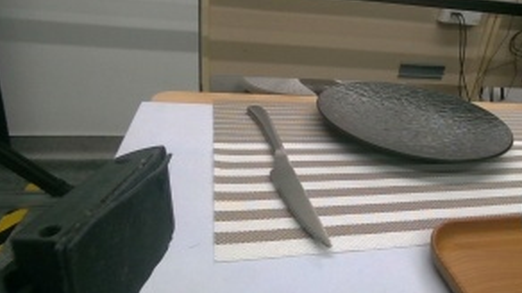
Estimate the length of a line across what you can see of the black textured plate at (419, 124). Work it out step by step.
Real span ≈ 19.6 cm
Edges: (319, 102), (512, 143)
Apparent span = sqrt((512 - 319)^2 + (143 - 102)^2) = 197 px
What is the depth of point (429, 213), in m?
0.292
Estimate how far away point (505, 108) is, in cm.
61.1
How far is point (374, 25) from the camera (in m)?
1.509
